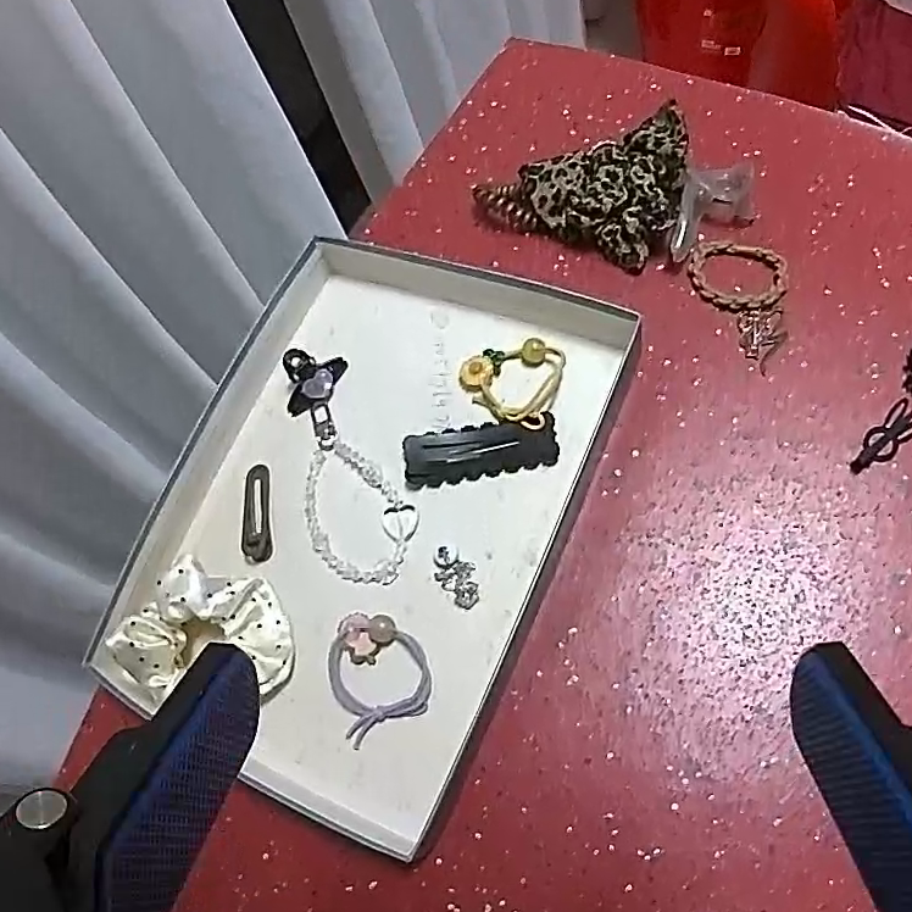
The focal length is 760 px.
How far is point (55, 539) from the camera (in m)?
0.57
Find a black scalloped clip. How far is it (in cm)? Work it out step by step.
Pixel: (482, 449)
Edge pixels: (405, 464), (556, 438)
Size in pixels = sqrt((556 - 405)^2 + (464 - 438)^2) = 153 px
Physical size: about 8.0 cm
Distance = focal length * physical size / size in pixels = 760 * 8.0 / 153 = 39.7 cm
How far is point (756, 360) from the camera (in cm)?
40.2
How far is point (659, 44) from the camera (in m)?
1.19
